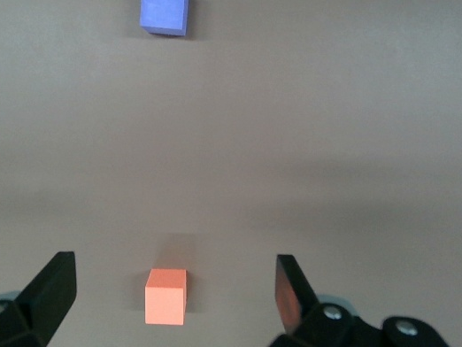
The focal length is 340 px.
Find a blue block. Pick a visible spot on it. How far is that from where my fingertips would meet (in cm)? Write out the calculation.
Where the fingertips would meet: pixel (178, 260), depth ≈ 16.4 cm
Blue block: pixel (165, 1), depth ≈ 46.6 cm
Forward = object depth − fingertip depth = 46.6 − 16.4 = 30.2 cm
Right of the fingertips ≈ -3.9 cm
Down from the fingertips ≈ -24.3 cm
Total distance = √(forward² + right² + down²) = √(30.2² + (-3.9)² + (-24.3)²) = 39.0 cm
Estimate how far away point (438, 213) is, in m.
0.562
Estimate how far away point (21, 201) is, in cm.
57.3
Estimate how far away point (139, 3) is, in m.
0.521
